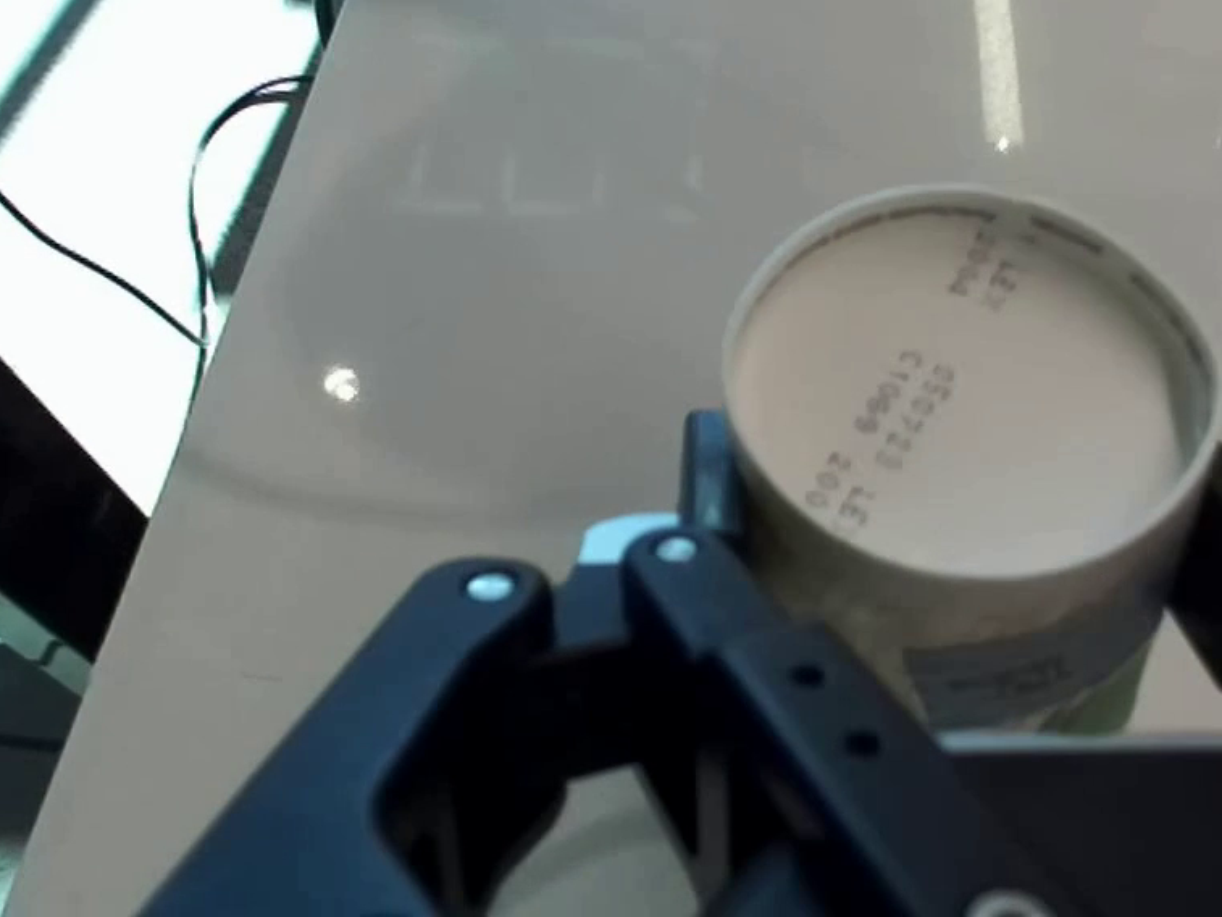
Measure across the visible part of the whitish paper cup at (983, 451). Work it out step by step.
Real size ≈ 6.5 cm
Edge pixels: (764, 264), (1163, 605)
Size in the image = √((1163 - 764)² + (605 - 264)²) = 525 px
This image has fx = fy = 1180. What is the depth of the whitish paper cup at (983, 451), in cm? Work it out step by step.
Distance = focal length · real size / size in the image = 1180 · 6.5 / 525 = 14.6 cm
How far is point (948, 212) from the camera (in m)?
0.161
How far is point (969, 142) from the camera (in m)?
0.352
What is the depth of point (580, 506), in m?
0.286
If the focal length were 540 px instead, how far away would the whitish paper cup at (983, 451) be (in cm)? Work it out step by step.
Distance = focal length · real size / size in the image = 540 · 6.5 / 525 = 6.7 cm
